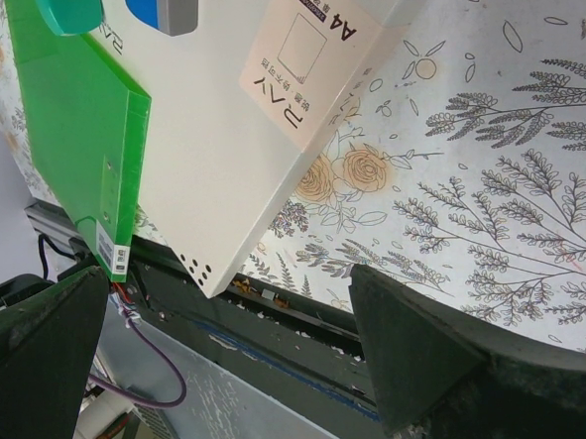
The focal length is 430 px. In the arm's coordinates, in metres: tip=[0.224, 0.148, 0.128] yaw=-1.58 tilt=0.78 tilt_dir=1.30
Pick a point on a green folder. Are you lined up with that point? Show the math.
Green folder: pixel (87, 102)
Spot straight below the gripper: (398, 144)
Gap right in the picture: about -0.294 m
Gap up in the picture: about -0.063 m, ignoring height (the point only appears above the landing spot because of the viewpoint)
Picture right, in the arm's axes = (cos(yaw), sin(yaw)) = (cos(-1.58), sin(-1.58)) = (-0.009, -1.000)
Picture up, in the arm's axes = (-sin(yaw), cos(yaw)) = (1.000, -0.009)
Move = gap right * picture right + gap up * picture up = -0.294 * (-0.009, -1.000) + (-0.063) * (1.000, -0.009) = (-0.060, 0.295) m
Target = tip + move = (0.224, 0.148) + (-0.060, 0.295) = (0.164, 0.443) m
Distance to move = sqrt((-0.060)^2 + 0.295^2) = 0.301 m
Lined up (within 0.02 m)? 0.301 >= 0.02, so no
